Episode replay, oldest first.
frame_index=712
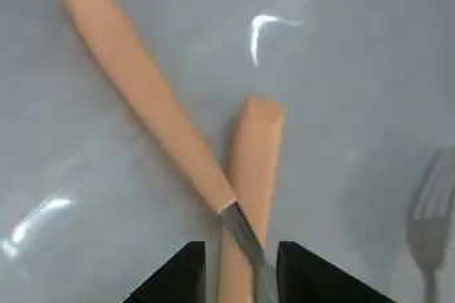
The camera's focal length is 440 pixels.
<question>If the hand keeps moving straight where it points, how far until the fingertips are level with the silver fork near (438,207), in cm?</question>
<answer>10.0 centimeters</answer>
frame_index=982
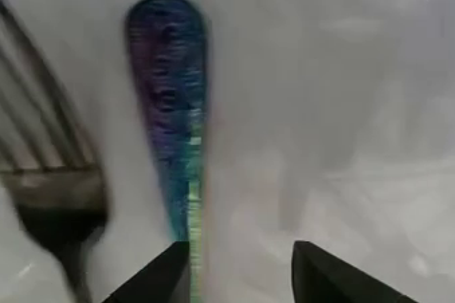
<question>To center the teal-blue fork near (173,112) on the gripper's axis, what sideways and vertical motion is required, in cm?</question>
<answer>left by 1.9 centimeters, up by 3.8 centimeters</answer>
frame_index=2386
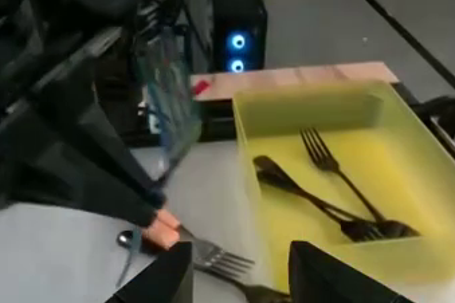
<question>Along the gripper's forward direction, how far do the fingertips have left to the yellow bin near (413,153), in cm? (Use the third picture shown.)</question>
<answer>36.9 centimeters</answer>
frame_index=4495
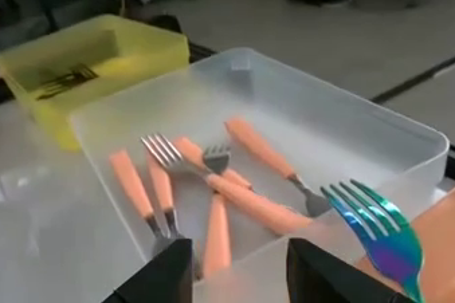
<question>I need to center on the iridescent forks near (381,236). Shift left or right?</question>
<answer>right</answer>
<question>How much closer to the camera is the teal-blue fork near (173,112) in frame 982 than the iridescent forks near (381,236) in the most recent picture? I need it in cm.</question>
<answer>10.2 centimeters</answer>
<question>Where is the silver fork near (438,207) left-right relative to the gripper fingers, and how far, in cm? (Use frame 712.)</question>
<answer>right by 10.0 centimeters</answer>
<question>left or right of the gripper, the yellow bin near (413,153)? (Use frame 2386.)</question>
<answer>right</answer>
